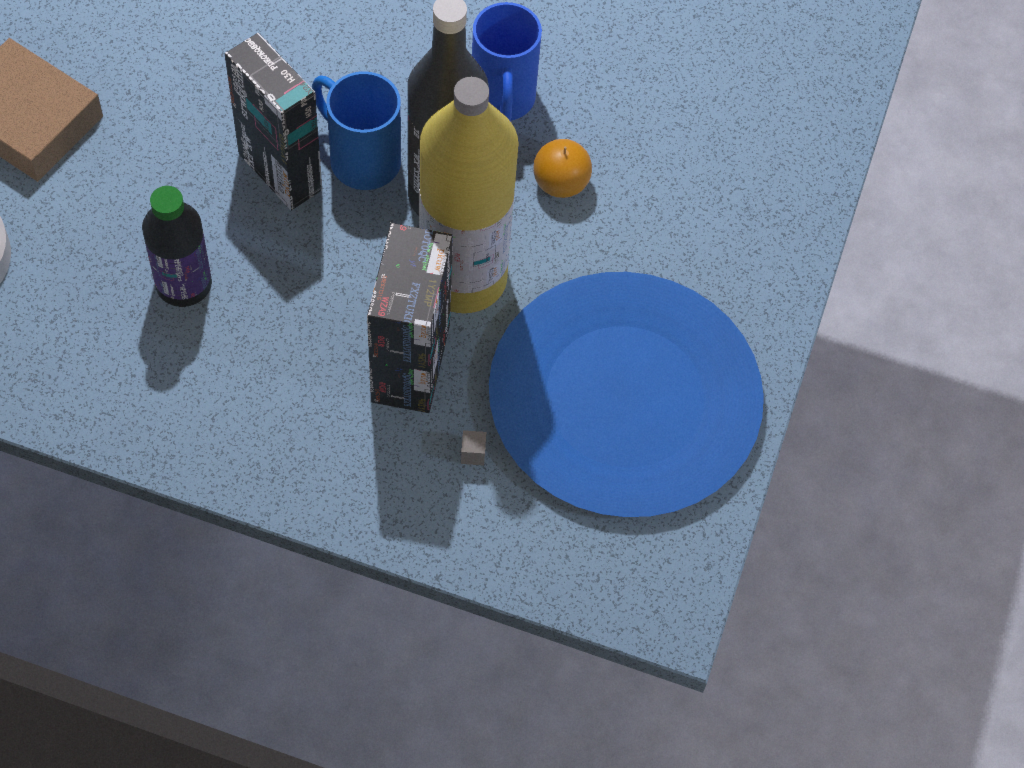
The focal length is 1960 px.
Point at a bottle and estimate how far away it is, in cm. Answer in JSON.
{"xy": [470, 191], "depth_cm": 174.2}
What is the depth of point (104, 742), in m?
1.63
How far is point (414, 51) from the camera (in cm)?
208.1
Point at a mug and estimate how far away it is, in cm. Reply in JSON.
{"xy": [362, 110], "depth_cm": 199.4}
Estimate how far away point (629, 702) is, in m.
2.40
